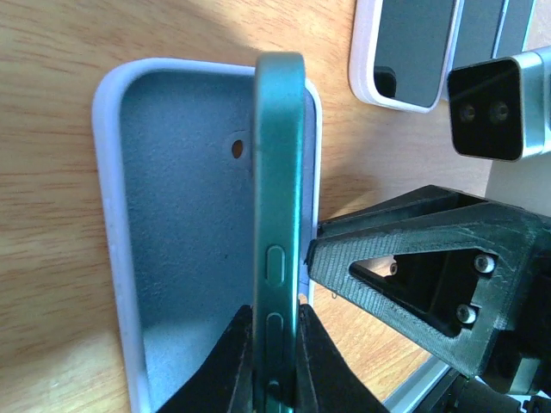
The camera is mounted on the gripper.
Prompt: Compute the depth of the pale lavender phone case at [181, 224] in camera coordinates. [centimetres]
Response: The depth is 10.1 centimetres.

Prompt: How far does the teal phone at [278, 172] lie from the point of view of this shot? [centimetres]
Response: I'd estimate 6.3 centimetres.

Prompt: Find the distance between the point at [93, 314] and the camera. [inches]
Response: Close to 3.6 inches.

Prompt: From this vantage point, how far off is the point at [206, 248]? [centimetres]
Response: It's roughly 10.8 centimetres from the lens.

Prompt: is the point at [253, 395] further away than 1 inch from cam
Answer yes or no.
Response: Yes.

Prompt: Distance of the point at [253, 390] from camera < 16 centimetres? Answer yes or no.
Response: Yes.

